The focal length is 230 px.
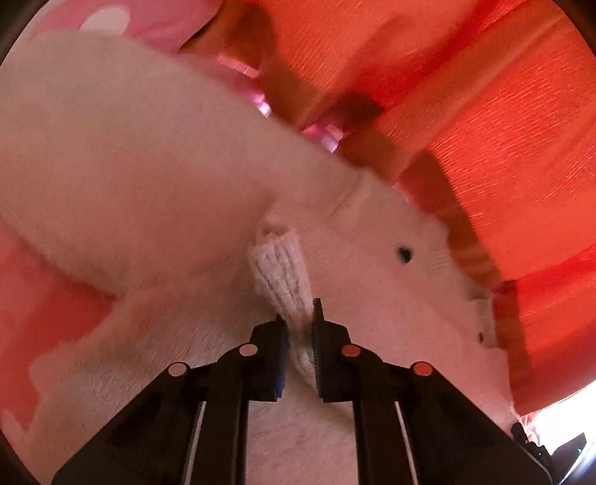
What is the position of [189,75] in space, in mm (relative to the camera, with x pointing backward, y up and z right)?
(-160, 156, -102)

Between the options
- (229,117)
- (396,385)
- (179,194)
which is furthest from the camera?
(229,117)

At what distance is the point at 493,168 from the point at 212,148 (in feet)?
0.868

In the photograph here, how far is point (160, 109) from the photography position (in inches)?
6.03

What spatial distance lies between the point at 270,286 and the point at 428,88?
19.2cm

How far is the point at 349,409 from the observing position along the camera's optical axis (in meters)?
0.128

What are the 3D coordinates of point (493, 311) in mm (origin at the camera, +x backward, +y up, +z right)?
(-276, -114, 326)

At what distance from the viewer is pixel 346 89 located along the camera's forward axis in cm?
17.6

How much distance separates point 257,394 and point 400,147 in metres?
0.223

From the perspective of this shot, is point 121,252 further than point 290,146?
No

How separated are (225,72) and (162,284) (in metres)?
0.204

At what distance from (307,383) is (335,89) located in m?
0.226

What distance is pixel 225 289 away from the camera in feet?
0.453

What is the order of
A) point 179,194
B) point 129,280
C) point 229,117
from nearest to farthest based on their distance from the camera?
point 129,280 < point 179,194 < point 229,117

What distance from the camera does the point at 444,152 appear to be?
0.184 m

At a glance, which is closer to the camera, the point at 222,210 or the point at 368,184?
the point at 222,210

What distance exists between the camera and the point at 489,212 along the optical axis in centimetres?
19.3

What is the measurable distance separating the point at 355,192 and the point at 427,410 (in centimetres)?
20.6

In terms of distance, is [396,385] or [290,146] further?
[290,146]

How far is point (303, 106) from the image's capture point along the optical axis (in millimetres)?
188

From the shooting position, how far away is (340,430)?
12.0cm

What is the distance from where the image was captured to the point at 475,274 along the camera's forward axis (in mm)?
265

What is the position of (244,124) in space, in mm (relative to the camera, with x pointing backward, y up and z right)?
(-201, 114, -52)
